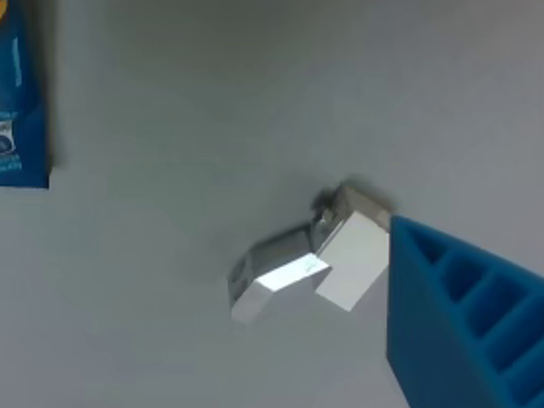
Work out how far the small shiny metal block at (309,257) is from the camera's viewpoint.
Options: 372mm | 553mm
372mm
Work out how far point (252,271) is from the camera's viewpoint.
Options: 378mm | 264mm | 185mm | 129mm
378mm
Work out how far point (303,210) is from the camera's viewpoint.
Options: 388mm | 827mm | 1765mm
388mm
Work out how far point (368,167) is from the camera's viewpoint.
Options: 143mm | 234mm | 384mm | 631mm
384mm
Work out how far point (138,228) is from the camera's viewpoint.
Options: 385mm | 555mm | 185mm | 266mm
385mm
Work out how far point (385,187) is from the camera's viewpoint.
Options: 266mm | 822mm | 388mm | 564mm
388mm
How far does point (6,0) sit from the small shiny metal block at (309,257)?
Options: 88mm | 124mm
124mm
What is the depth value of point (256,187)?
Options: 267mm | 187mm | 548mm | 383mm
383mm
